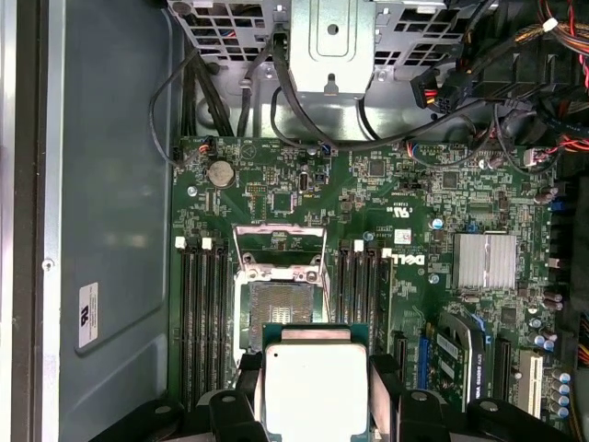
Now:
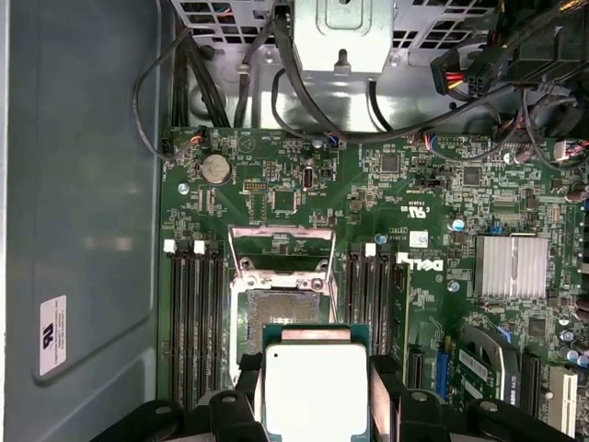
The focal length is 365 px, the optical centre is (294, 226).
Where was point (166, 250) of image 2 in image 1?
[177, 246]
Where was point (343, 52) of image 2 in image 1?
[332, 76]
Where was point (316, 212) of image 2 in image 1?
[310, 212]
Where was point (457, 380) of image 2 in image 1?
[435, 361]
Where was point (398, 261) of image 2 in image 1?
[383, 256]
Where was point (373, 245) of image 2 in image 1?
[361, 241]
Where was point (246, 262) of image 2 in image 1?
[248, 257]
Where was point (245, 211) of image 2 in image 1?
[247, 211]
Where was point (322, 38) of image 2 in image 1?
[314, 63]
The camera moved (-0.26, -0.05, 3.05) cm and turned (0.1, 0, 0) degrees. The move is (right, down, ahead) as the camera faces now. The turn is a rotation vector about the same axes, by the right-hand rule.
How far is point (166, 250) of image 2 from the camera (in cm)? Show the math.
In image 1: (177, 246)
Lens distortion: small
Without the rotation = (177, 246) rotated by (-0.1, 0, 0) degrees = (177, 247)
Disparity in x = 177 - 166 = 11 px
Pixels from centre = 177 - 294 = -117 px
Depth = (focal length · move right - pixels from centre · move ahead) / disparity = (365 · (-0.26) - (-117) · 3.05) / 11 = (-94.9 - (-356.85)) / 11 = 261.95 / 11 = 23.8 cm
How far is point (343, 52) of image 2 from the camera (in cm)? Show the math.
In image 1: (332, 76)
Lens distortion: small
Without the rotation = (332, 76) rotated by (-0.1, 0, 0) degrees = (332, 77)
Disparity in y = 77 - 52 = 25 px
Pixels from centre = 77 - 226 = -149 px
Depth = (focal length · move down - pixels from centre · move ahead) / disparity = (365 · (-0.05) - (-149) · 3.05) / 25 = (-18.25 - (-454.45)) / 25 = 436.2 / 25 = 17.4 cm
